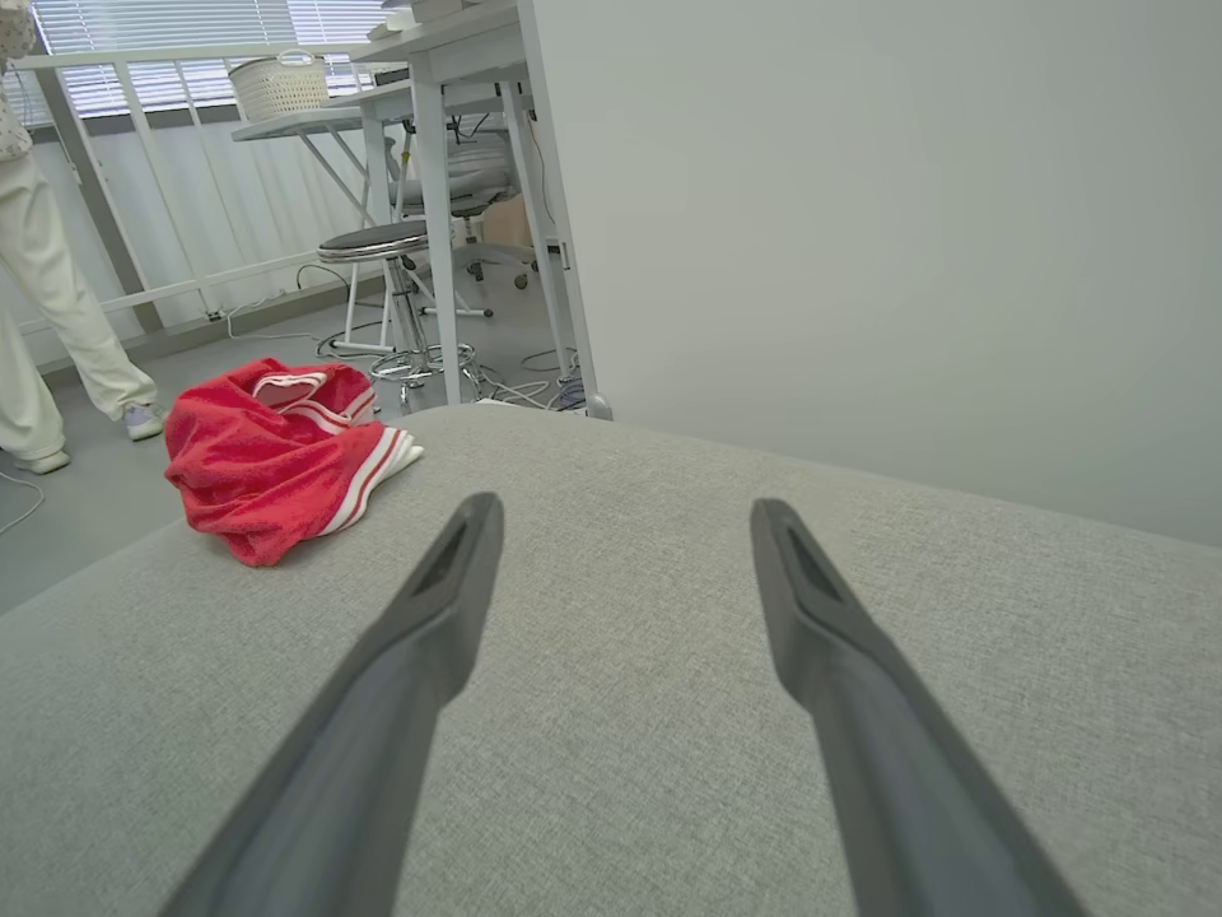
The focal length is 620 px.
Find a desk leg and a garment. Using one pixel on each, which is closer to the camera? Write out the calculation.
Desk leg: pixel (428, 91), depth ≈ 106.7 cm
Garment: pixel (280, 447), depth ≈ 41.1 cm
Depths: 41.1 < 106.7
Answer: garment
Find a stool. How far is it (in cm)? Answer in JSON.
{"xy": [382, 243], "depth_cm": 136.9}
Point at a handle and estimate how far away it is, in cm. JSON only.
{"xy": [942, 851], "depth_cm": 5.7}
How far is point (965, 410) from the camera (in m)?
0.551
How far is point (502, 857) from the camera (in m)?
0.206
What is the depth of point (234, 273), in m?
2.832
